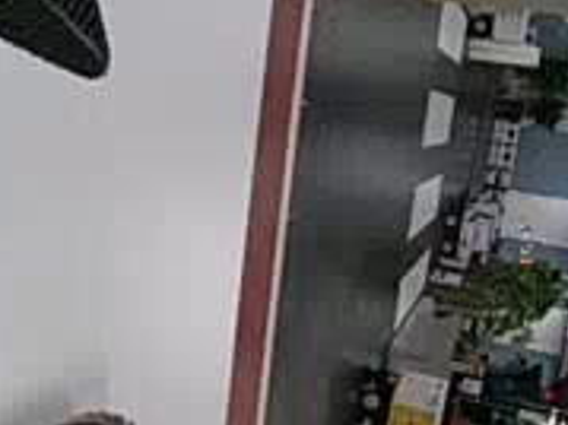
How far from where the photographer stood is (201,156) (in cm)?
47.9

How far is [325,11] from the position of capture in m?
3.320

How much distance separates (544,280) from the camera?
8960 mm

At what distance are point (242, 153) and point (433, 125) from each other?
661.7 cm

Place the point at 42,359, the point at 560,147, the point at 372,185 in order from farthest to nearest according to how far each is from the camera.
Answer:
the point at 560,147, the point at 372,185, the point at 42,359

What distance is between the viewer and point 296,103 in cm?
321.6

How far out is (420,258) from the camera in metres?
7.632

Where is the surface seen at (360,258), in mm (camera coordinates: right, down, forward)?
(559, 333, 4915)

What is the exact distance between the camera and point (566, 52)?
502.77 inches

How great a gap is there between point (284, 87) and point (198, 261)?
2578 mm

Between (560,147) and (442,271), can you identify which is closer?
(442,271)

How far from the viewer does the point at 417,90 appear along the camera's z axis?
5779mm

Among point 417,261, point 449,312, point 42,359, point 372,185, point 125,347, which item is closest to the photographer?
point 42,359

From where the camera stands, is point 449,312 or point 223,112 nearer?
point 223,112

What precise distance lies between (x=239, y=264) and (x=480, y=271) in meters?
9.017

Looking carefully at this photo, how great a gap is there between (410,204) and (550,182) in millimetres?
7891

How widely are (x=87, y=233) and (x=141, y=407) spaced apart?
5.58 inches

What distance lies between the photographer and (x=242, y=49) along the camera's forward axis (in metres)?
0.505

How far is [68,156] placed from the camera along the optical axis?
1.163 feet

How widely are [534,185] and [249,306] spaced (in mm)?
11494

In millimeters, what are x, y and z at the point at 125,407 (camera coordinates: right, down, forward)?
(-97, 123, 441)

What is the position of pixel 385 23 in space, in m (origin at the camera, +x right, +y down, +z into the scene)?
(0.663, -1.210, 4.425)

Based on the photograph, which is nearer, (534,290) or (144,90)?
(144,90)
